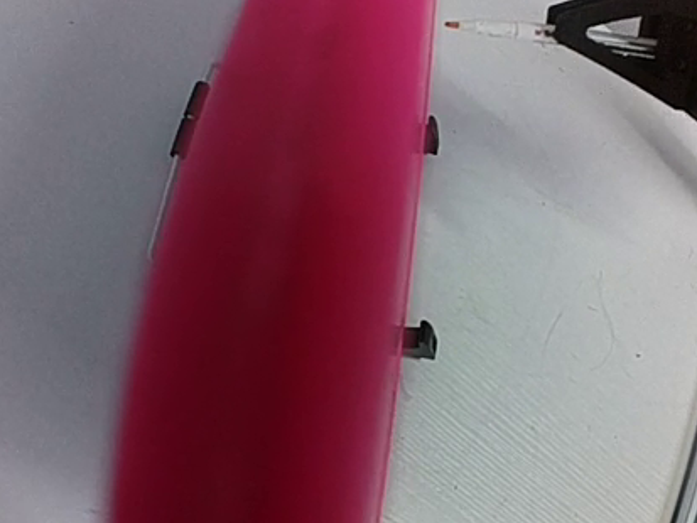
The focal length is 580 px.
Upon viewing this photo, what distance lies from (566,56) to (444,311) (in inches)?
14.30

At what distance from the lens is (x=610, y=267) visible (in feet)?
1.441

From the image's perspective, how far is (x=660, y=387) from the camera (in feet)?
1.333

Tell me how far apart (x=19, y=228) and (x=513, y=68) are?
43.8 centimetres

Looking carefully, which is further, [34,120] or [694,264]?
[694,264]

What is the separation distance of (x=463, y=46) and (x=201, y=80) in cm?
24.8

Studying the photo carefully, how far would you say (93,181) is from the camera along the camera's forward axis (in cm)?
31.5

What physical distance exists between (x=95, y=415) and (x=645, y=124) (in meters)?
0.593

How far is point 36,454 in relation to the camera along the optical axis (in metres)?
0.242

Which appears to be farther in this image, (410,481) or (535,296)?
(535,296)

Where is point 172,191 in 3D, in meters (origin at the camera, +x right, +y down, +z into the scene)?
(-0.104, -0.042, 0.330)

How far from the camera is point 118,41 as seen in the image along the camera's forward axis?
0.365m

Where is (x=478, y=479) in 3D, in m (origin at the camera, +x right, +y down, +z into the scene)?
(0.078, 0.130, 0.319)

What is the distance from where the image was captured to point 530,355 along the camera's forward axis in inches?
14.62

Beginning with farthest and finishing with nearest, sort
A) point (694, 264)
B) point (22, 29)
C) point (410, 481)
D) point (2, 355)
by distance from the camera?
point (694, 264)
point (22, 29)
point (410, 481)
point (2, 355)

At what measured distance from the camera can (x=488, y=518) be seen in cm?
31.1

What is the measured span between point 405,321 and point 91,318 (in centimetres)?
18.2

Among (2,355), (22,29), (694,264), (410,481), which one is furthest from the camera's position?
(694,264)

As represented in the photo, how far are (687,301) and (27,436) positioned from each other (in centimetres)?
52.2

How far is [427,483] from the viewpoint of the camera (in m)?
0.308

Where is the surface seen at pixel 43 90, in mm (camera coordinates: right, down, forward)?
(-199, -113, 328)

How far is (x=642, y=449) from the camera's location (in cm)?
37.4

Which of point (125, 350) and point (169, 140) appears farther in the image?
point (169, 140)
